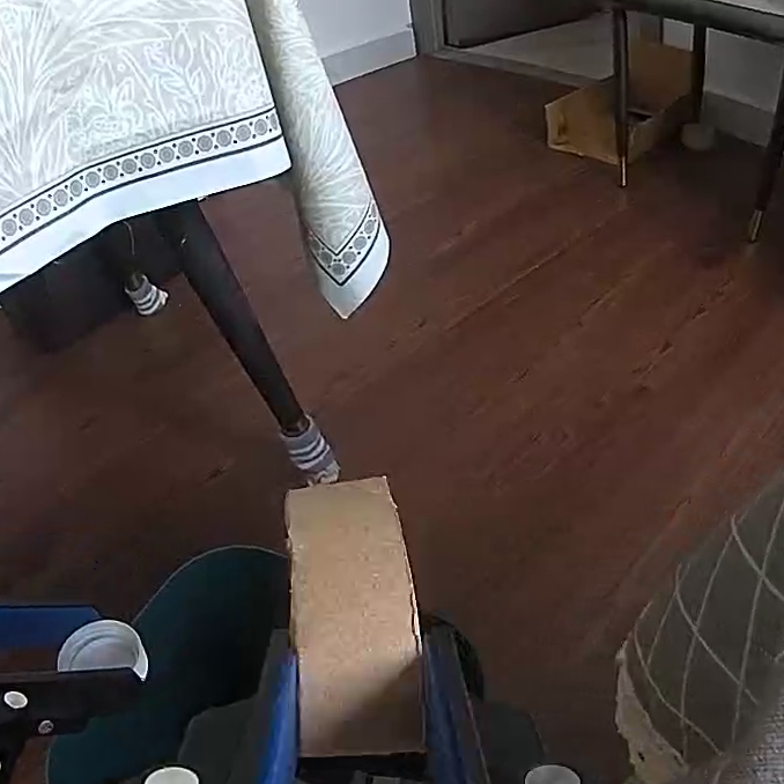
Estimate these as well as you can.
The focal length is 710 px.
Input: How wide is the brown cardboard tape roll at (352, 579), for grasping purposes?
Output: 0.021 m
